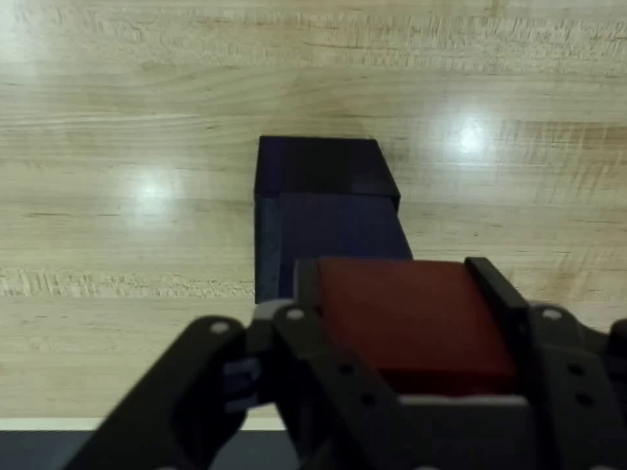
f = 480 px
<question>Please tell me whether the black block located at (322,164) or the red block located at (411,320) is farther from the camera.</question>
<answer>black block</answer>
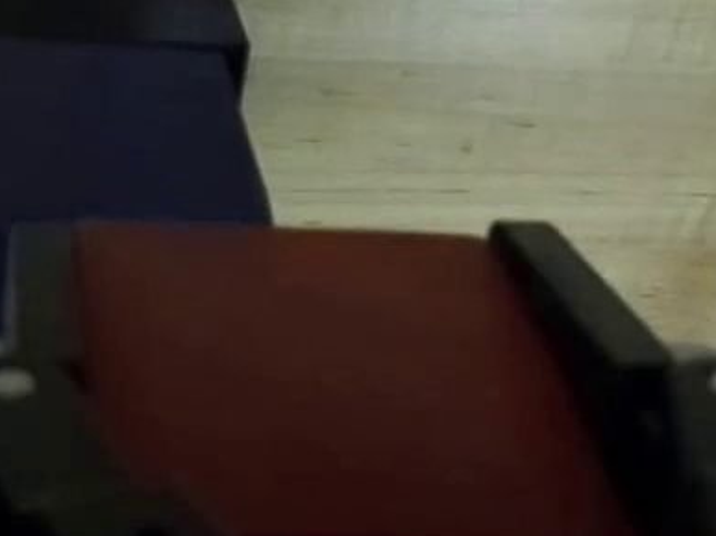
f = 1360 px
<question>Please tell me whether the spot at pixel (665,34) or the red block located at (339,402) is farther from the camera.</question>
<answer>spot at pixel (665,34)</answer>
